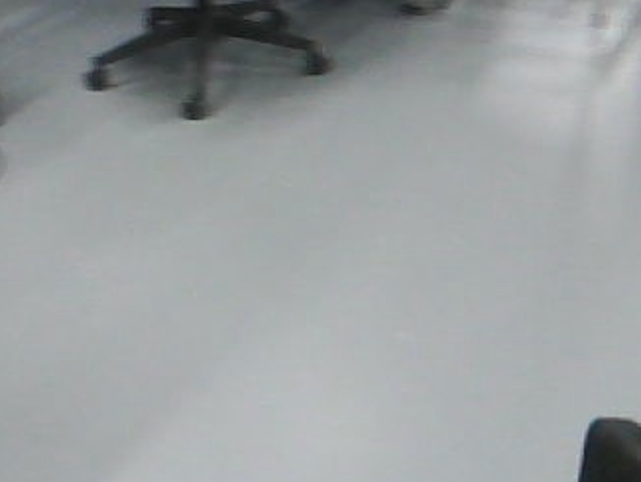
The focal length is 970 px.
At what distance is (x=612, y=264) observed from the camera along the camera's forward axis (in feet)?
6.261

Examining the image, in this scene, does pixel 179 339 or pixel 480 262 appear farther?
pixel 480 262

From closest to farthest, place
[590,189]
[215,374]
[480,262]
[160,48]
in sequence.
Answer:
[215,374] < [480,262] < [590,189] < [160,48]

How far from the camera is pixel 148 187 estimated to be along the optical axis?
2252mm

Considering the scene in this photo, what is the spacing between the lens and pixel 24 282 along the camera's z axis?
1.949 m

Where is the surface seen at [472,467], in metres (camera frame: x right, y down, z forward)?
(0.231, 0.344, 1.486)

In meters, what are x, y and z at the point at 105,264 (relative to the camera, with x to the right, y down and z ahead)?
(-0.445, 0.049, 1.989)

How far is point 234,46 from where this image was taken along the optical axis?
9.686 feet

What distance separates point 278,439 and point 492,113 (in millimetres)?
1229

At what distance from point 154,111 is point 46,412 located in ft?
3.807

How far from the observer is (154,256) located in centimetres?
200.8

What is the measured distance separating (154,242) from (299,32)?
119.6 cm

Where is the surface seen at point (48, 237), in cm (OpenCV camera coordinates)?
(-59.3, -0.9, 209.4)

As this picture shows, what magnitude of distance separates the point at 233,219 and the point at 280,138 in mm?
381

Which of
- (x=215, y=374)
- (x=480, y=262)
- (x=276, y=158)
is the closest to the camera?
(x=215, y=374)

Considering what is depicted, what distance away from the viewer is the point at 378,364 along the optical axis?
1692mm

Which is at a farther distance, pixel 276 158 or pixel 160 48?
pixel 160 48

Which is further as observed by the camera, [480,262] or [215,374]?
[480,262]

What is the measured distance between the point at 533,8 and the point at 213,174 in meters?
1.303

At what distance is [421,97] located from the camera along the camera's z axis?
257.9 cm

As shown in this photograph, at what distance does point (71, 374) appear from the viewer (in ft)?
5.593

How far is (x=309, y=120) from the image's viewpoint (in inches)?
98.34

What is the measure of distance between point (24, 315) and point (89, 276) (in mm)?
162
